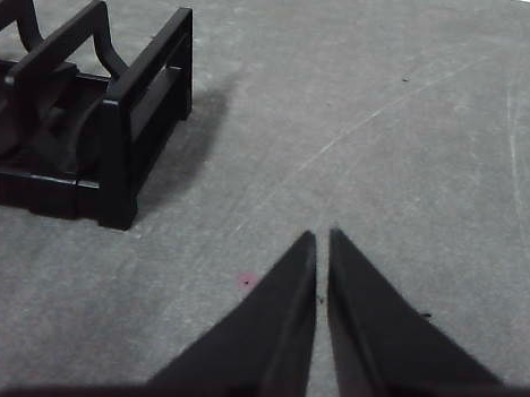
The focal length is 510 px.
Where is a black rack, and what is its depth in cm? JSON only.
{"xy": [51, 138], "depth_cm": 26.0}
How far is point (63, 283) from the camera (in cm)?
23.7
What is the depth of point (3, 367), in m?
0.201
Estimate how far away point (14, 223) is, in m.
0.261
